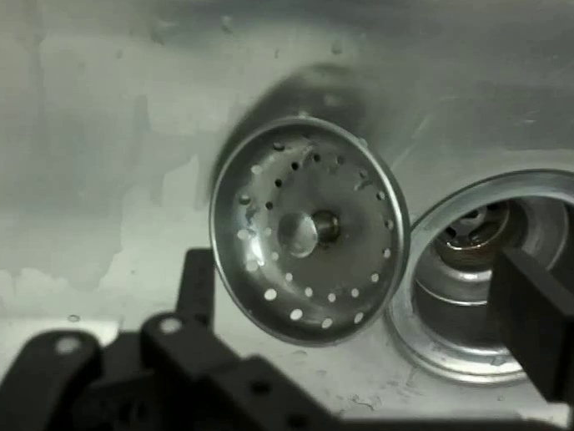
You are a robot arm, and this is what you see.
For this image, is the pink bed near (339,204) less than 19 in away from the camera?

I'd need a view that shows the pink bed, and this one doesn't.

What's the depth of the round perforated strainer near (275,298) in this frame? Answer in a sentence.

It's roughly 9.5 in from the lens.

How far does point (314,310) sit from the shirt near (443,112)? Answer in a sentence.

The camera can't see the shirt from here.

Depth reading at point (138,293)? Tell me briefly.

About 10.5 in from the camera.

